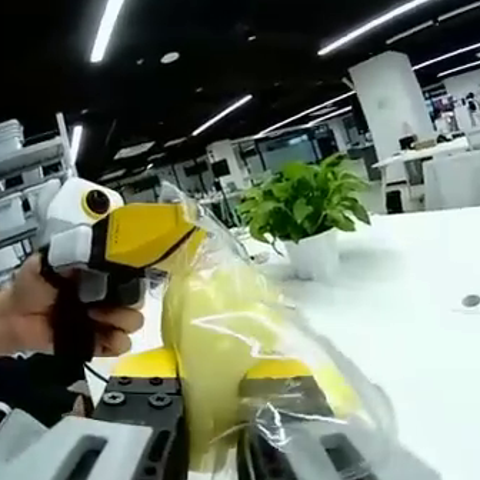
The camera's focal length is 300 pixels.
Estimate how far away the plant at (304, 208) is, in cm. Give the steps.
Physical size ≈ 18.8 cm
Opposite edges: (296, 161), (310, 236)
Size in pixels = √((310 − 296)² + (236 − 161)²) = 76 px
Depth = focal length × physical size ÷ size in pixels = 300 × 18.8 ÷ 76 = 74.2 cm
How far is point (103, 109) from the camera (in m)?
3.968
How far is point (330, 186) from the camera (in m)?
0.698
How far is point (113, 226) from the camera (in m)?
0.145
